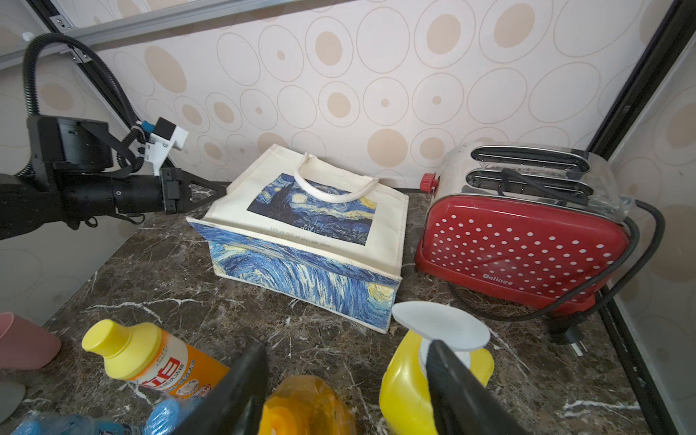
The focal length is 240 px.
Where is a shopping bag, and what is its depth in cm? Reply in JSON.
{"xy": [313, 226], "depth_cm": 44.3}
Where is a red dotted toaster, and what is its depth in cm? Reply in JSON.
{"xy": [520, 244], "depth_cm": 33.9}
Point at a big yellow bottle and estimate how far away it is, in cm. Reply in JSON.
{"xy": [406, 384], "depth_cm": 19.5}
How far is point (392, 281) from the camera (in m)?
0.356
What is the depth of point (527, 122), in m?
0.508
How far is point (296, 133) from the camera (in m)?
0.668
